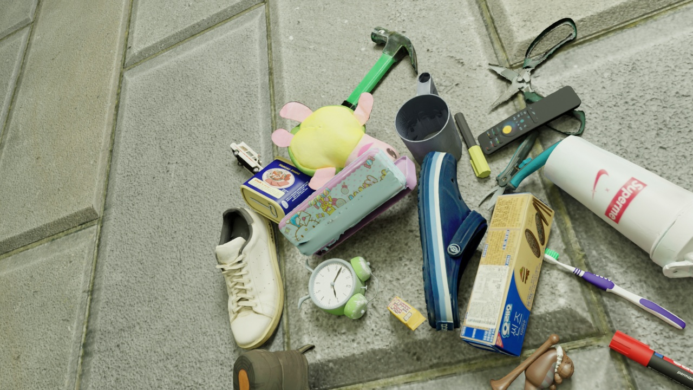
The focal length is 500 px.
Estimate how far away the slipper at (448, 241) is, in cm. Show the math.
Edge pixels: (446, 152), (458, 327)
Physical size across the view ≈ 24.3 cm
Size in the image = √((458 − 446)² + (327 − 152)²) = 175 px
Depth = focal length × physical size / size in the image = 500 × 24.3 / 175 = 69.4 cm
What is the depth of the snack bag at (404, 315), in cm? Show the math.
Edge pixels: (391, 300), (420, 324)
Physical size across the view ≈ 5.2 cm
Size in the image = √((420 − 391)² + (324 − 300)²) = 38 px
Depth = focal length × physical size / size in the image = 500 × 5.2 / 38 = 68.4 cm
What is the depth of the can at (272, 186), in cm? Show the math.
Edge pixels: (253, 209), (298, 170)
Physical size across the view ≈ 10.4 cm
Size in the image = √((298 − 253)² + (209 − 170)²) = 60 px
Depth = focal length × physical size / size in the image = 500 × 10.4 / 60 = 86.7 cm
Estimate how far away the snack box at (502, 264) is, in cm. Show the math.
Edge pixels: (526, 193), (488, 350)
Physical size across the view ≈ 21.2 cm
Size in the image = √((526 − 488)² + (350 − 193)²) = 162 px
Depth = focal length × physical size / size in the image = 500 × 21.2 / 162 = 65.4 cm
